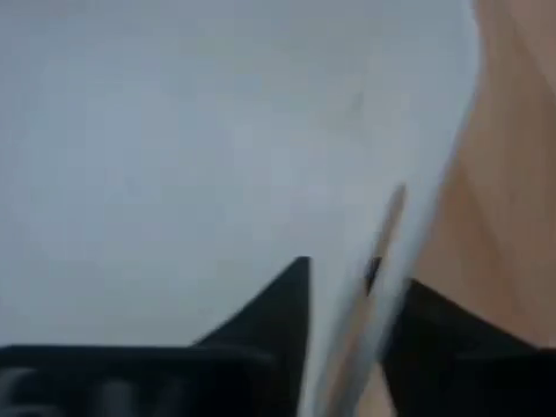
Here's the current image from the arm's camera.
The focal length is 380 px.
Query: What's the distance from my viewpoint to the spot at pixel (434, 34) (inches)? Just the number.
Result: 5.6
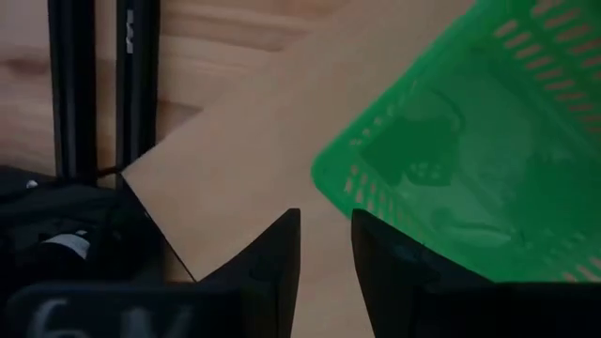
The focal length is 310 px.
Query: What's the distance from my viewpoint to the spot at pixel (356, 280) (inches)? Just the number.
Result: 7.6
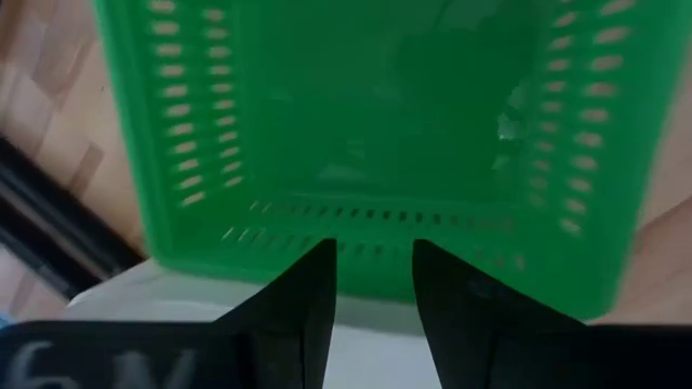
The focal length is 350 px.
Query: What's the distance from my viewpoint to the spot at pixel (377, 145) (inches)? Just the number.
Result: 7.5
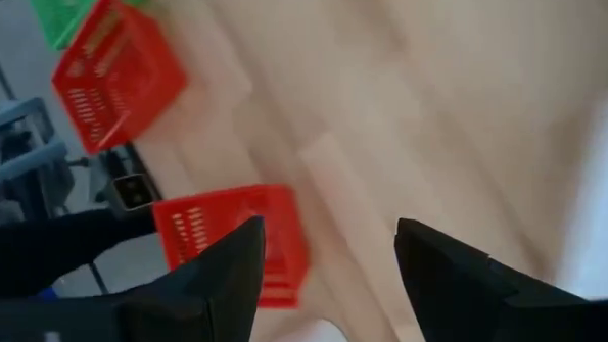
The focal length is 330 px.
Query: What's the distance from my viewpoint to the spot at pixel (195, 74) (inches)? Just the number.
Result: 14.3
